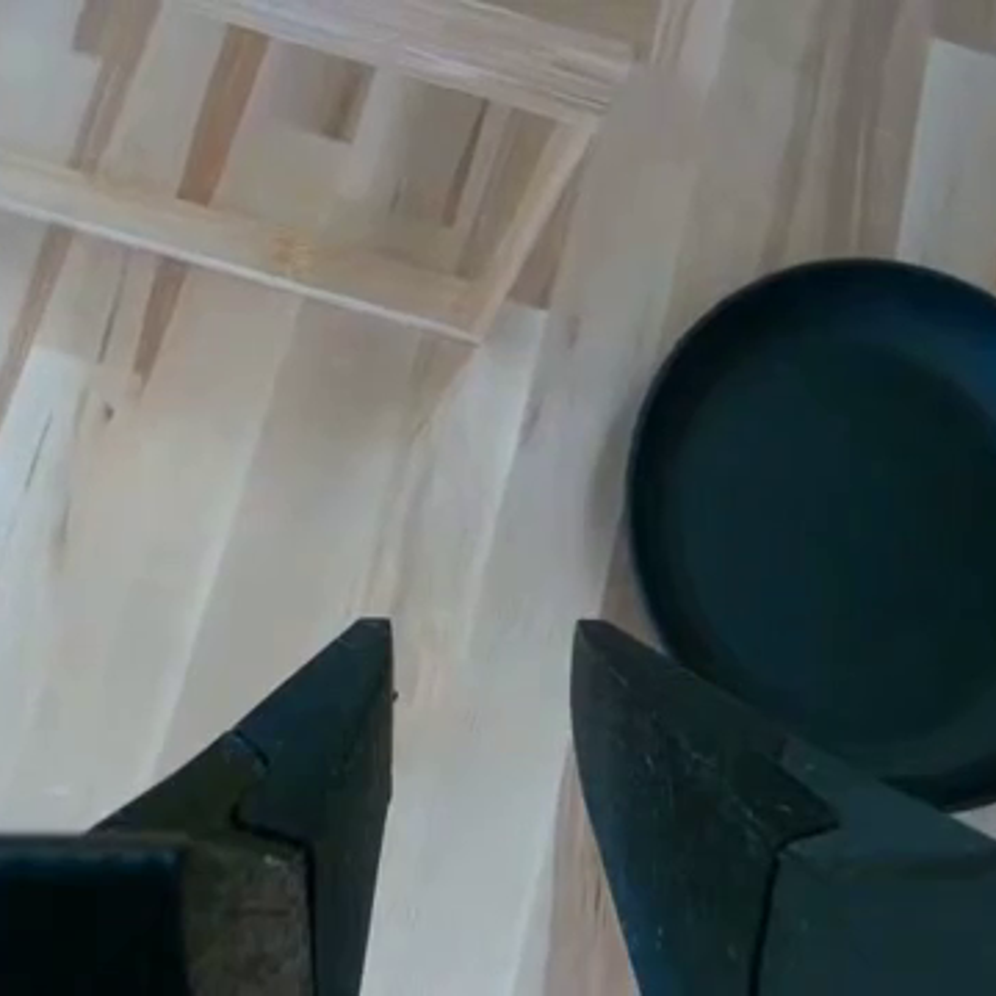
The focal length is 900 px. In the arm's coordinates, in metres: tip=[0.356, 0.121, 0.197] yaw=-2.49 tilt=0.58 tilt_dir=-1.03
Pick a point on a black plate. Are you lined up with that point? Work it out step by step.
Black plate: pixel (889, 515)
Where the gripper would land: (404, 697)
Error right in the image ≈ 0.183 m
Error up in the image ≈ 0.065 m
Image right, in the arm's axes = (cos(yaw), sin(yaw)) = (cos(-2.49), sin(-2.49)) = (-0.795, -0.606)
Image up, in the arm's axes = (-sin(yaw), cos(yaw)) = (0.606, -0.795)
Move = error right * image right + error up * image up = 0.183 * (-0.795, -0.606) + 0.065 * (0.606, -0.795) = (-0.106, -0.163) m
New position = tip + move = (0.356, 0.121) + (-0.106, -0.163) = (0.250, -0.042) m
Length of the move = sqrt((-0.106)^2 + (-0.163)^2) = 0.194 m
Lined up (within 0.02 m)? 0.194 >= 0.02, so no
